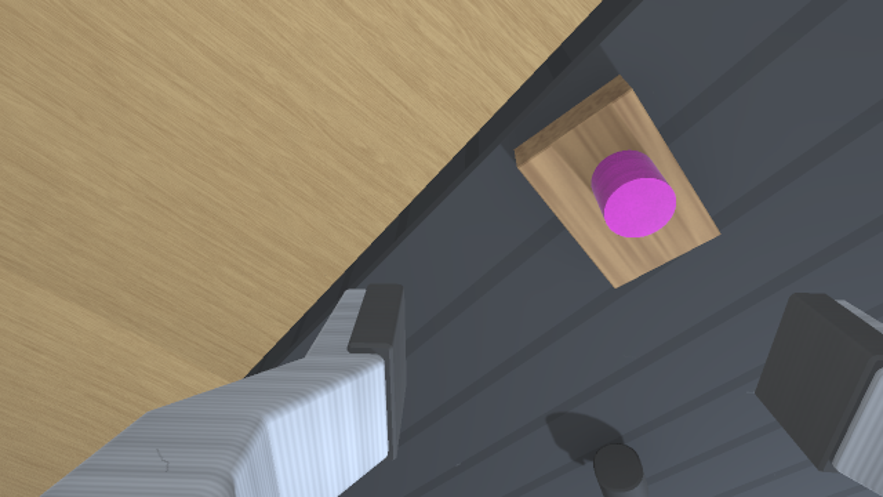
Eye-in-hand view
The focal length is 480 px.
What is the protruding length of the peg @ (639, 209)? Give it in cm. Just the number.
2.0
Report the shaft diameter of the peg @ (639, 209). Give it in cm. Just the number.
2.2
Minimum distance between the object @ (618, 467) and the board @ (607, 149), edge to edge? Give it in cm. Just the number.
13.0
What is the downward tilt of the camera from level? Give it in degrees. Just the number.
55
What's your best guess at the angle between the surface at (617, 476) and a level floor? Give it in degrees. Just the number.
90
